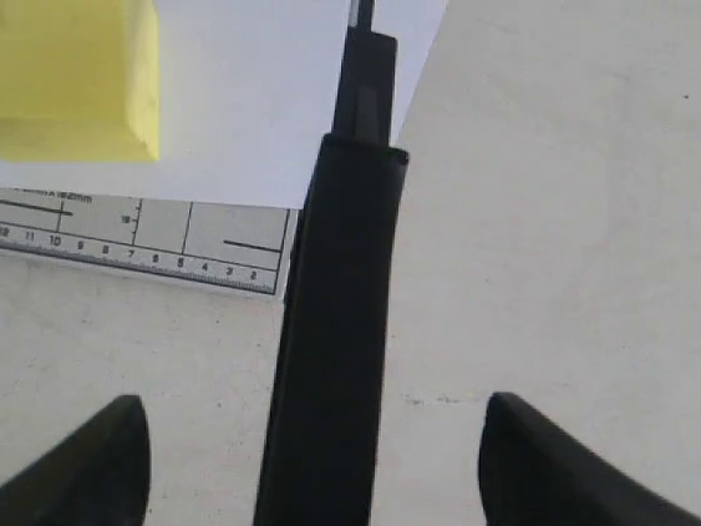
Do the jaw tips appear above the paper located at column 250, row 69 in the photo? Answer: No
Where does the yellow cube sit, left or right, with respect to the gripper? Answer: Left
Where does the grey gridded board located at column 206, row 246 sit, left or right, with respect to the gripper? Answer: Left
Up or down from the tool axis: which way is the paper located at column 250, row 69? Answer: Up
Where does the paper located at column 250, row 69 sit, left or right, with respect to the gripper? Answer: Left
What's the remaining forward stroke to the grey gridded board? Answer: Around 13.6 centimeters
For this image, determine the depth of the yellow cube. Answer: Around 19.0 centimeters
